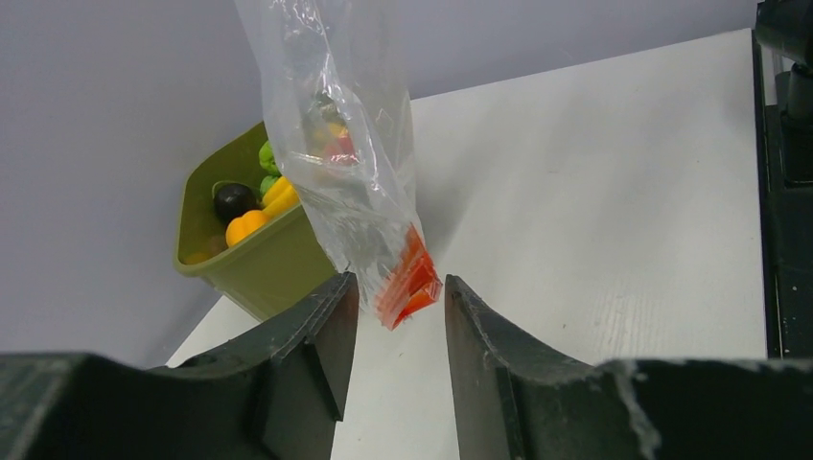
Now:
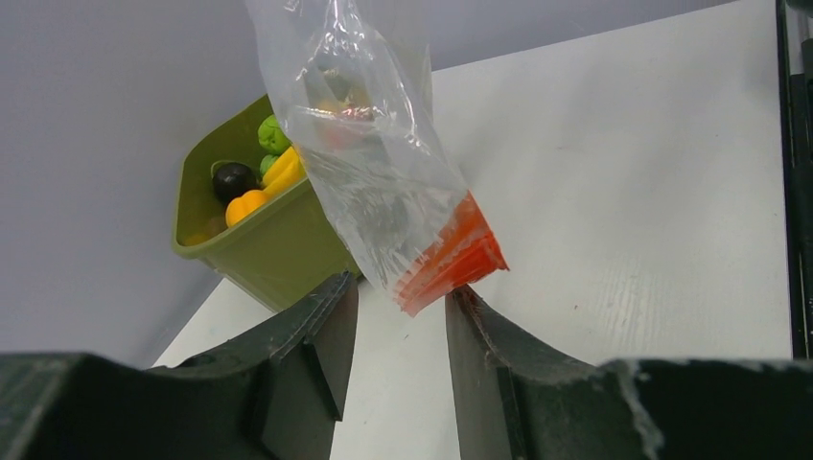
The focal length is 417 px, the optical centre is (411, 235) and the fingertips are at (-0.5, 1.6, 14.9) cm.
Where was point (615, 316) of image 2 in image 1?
[602, 335]
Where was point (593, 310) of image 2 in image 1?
[581, 329]
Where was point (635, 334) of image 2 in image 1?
[620, 352]
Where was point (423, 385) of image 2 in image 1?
[417, 402]
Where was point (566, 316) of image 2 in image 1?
[555, 335]
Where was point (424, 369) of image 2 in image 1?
[418, 386]
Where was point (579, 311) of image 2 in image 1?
[568, 330]
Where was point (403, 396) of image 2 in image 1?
[398, 412]
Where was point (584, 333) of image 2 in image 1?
[572, 352]
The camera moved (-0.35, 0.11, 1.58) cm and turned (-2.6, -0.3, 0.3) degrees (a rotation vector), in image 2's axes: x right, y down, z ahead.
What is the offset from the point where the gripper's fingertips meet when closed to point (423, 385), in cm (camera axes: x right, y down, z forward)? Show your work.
Match in image 1: (417, 402)
Lens distortion: small
Without the rotation = (417, 402) rotated by (2.6, 0.3, -0.3) degrees = (420, 380)
Disparity in y = 380 − 385 = -5 px, too small to triangulate
Depth by eye ≈ 38.3 cm
Right of the camera ≈ 1.0 cm
Down from the camera ≈ 13.9 cm
Offset = (right, down, depth) − fingertips = (1.0, 13.9, 38.3) − (-0.5, 1.6, 14.9) = (1.5, 12.3, 23.4) cm
Would the fingertips close on that exact spot? no
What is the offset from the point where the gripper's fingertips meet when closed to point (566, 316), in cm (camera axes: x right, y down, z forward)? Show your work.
Match in image 1: (555, 335)
Lens distortion: small
Without the rotation = (555, 335) rotated by (2.6, 0.3, -0.3) degrees = (557, 315)
Disparity in x = 557 − 566 = -9 px, too small to triangulate
Depth by eye ≈ 36.7 cm
Right of the camera = (x − centre x) × depth / focal length = (566 − 411) × 36.7 / 417 = 13.6 cm
Down from the camera = (y − centre y) × depth / focal length = (316 − 235) × 36.7 / 417 = 7.1 cm
Offset = (right, down, depth) − fingertips = (13.6, 7.1, 36.7) − (-0.5, 1.6, 14.9) = (14.1, 5.5, 21.8) cm
Would the fingertips close on that exact spot? no
